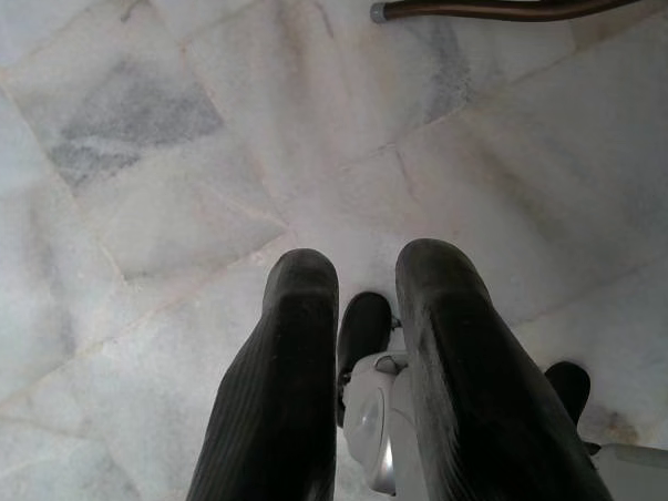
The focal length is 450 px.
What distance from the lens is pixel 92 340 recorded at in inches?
26.55

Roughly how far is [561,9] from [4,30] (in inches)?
30.76

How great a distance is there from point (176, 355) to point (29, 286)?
0.808 feet

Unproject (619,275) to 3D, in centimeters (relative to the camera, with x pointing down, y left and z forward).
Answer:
(3.7, -42.1, 65.9)

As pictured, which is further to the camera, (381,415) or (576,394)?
(576,394)

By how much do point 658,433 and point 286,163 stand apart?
2.212 feet

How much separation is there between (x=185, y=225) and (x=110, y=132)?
0.592 feet

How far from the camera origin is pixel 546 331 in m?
0.66

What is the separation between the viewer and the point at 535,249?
2.178 ft

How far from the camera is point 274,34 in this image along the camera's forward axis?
26.78 inches

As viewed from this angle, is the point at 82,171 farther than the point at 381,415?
Yes

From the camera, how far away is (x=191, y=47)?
2.198 ft

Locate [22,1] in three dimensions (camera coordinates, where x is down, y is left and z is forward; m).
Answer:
(-0.376, 0.470, 0.680)

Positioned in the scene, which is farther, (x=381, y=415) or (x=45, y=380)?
(x=45, y=380)

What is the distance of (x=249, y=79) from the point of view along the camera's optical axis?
2.191 feet

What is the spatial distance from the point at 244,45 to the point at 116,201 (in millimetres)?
299

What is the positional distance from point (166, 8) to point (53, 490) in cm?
74.2

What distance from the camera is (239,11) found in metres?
0.68

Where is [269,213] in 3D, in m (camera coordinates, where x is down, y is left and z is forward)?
(-0.055, 0.095, 0.669)

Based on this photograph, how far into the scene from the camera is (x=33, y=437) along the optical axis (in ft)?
2.22

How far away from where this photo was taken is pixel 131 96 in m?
0.67
